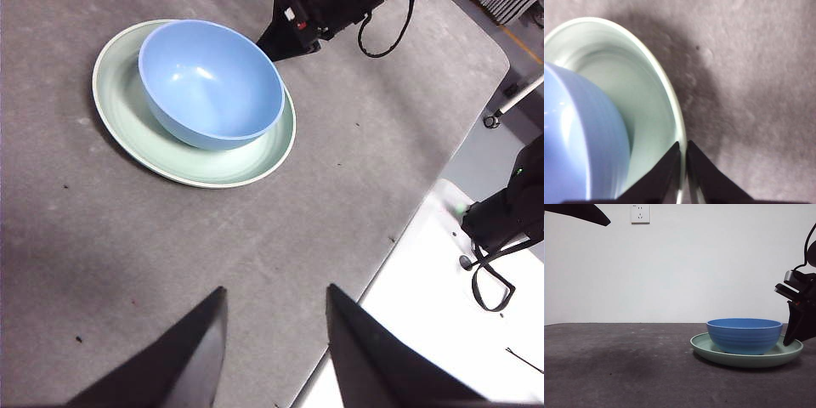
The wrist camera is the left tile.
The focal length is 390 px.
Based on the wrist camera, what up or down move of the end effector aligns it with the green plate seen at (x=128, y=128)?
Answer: up: 13 millimeters
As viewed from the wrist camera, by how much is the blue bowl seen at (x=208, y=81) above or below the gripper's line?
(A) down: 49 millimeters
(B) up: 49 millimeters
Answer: B
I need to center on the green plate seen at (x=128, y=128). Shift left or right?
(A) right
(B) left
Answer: B
